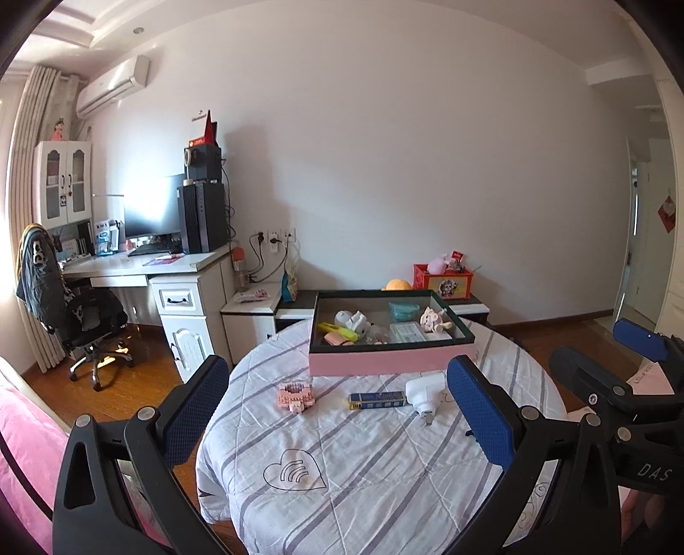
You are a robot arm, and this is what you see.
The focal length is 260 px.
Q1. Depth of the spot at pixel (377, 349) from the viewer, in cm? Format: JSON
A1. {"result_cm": 39.7}

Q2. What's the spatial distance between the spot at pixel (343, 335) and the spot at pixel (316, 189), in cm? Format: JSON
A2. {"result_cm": 121.6}

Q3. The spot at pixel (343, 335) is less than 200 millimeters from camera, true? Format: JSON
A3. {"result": false}

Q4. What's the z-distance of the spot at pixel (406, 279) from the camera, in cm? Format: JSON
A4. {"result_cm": 165.5}

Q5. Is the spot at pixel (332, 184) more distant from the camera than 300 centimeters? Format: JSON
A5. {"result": false}

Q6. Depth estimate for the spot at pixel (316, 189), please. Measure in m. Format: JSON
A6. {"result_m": 1.493}

